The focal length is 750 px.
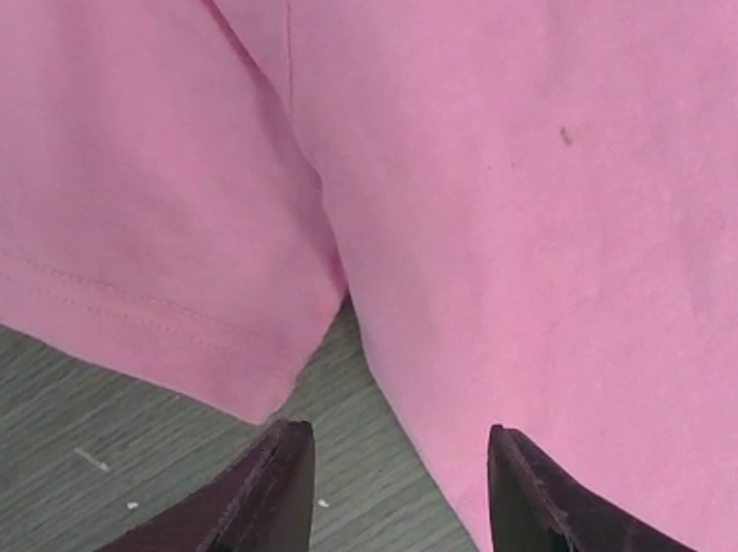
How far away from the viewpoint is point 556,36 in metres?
0.19

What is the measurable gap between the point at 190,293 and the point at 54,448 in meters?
0.06

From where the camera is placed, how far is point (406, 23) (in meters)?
0.19

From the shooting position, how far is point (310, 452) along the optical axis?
14.0 centimetres

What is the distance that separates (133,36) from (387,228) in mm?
78

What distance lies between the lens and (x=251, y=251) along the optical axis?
20.1 centimetres

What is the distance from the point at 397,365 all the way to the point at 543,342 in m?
0.04

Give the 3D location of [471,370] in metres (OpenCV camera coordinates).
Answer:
(0.028, 0.026, 0.204)

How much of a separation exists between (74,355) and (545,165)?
0.14m

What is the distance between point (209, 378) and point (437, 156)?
0.268ft

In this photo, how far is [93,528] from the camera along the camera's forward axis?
0.22 m

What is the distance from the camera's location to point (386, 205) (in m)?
0.20

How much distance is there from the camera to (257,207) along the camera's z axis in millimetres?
199

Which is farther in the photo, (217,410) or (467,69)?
(217,410)

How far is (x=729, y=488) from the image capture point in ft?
0.68

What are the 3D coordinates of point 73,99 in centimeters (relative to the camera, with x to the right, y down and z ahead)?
(-7.3, -4.4, 19.5)

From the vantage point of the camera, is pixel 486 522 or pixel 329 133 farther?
pixel 486 522

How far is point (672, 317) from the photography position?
0.654ft

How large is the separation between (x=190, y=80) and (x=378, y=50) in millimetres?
47

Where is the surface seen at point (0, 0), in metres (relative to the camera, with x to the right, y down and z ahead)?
(-0.088, -0.066, 0.190)
